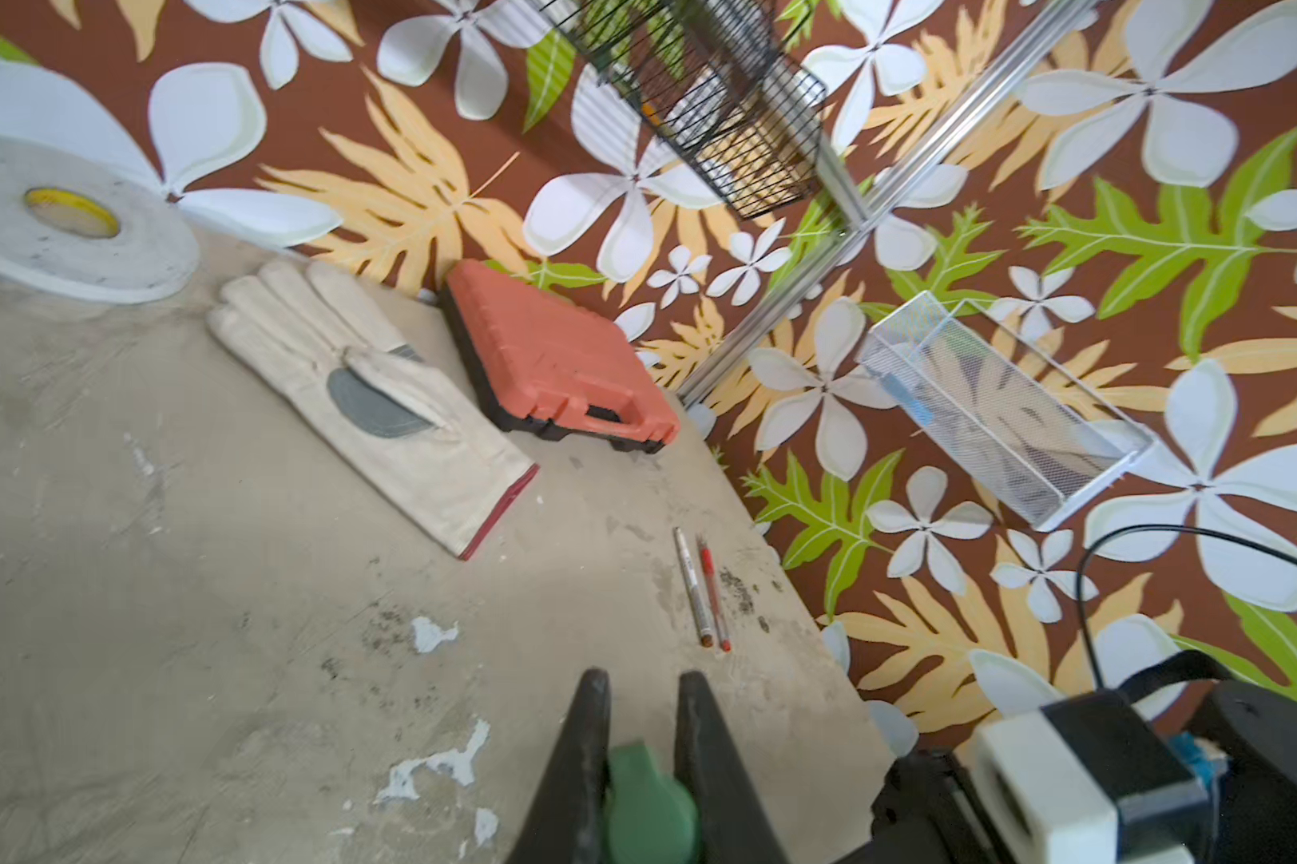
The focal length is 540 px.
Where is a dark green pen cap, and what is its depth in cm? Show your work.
Position in the image: (648, 824)
Endpoints: (604, 813), (697, 813)
Size in the image = 697 - 604 = 93 px
Real size ≈ 1.1 cm
Distance from the camera = focal length × real size / size in the image = 540 × 1.1 / 93 = 6.4 cm
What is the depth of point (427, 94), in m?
0.451
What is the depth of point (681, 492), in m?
0.675
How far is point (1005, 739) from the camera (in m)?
0.160
